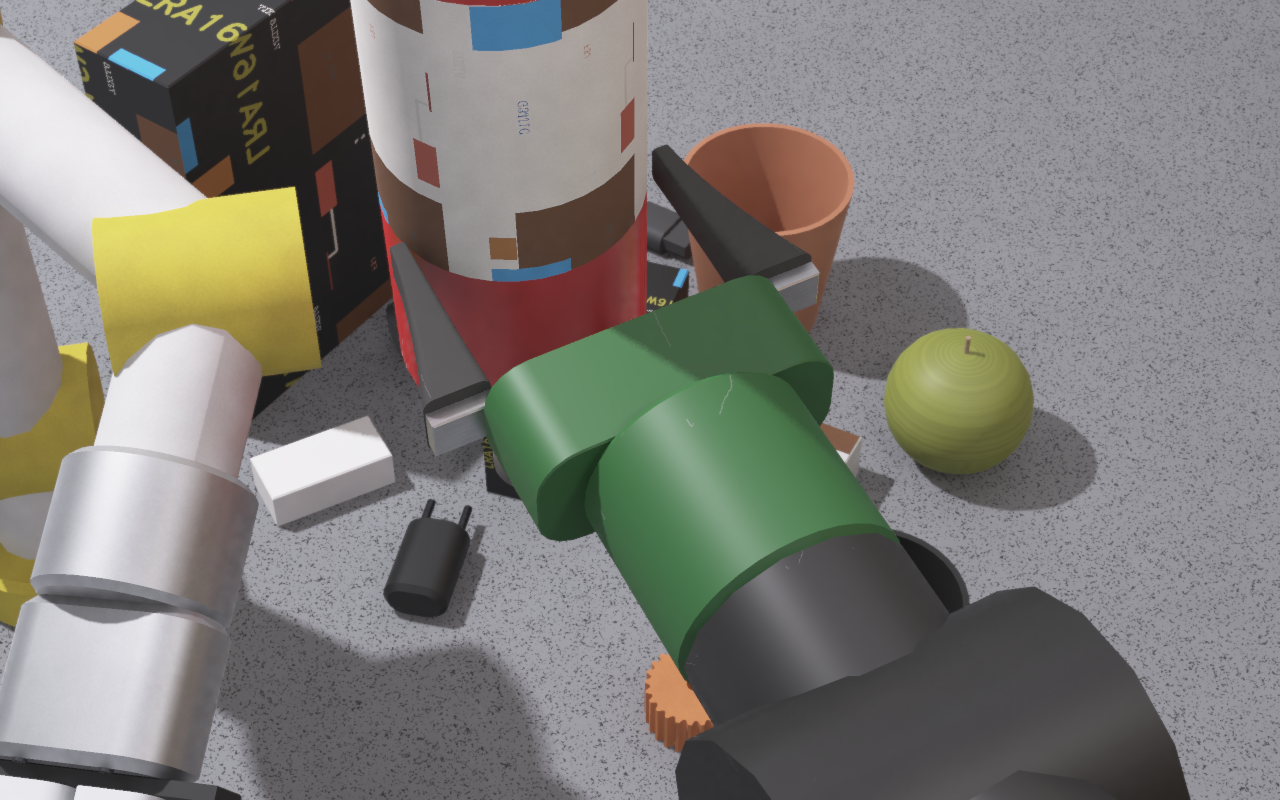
**Tell me how far into the scene the point at (x=990, y=620) sits, measured from the camera. Answer in metres.**
Looks like 0.556 meters.

**Estimate the camera's range to the plug @ (x=428, y=564). Answer in metres.**
About 1.020 meters from the camera.

**the depth at the bottle @ (x=512, y=164)? Answer in metres.**
Estimated at 0.629 meters.

